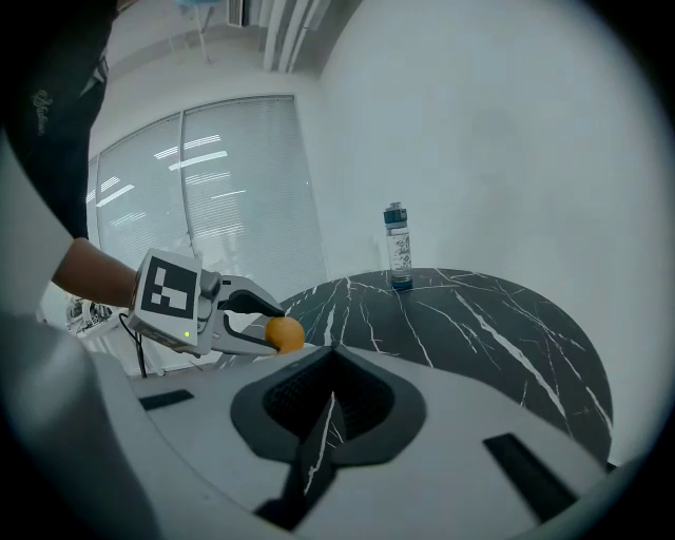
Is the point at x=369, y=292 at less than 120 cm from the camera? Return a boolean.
true
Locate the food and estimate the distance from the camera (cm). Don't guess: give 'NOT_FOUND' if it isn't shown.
x=284, y=333, 22.6 cm
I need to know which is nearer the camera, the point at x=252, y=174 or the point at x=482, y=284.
the point at x=482, y=284
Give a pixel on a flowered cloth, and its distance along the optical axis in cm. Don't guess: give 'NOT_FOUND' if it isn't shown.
NOT_FOUND
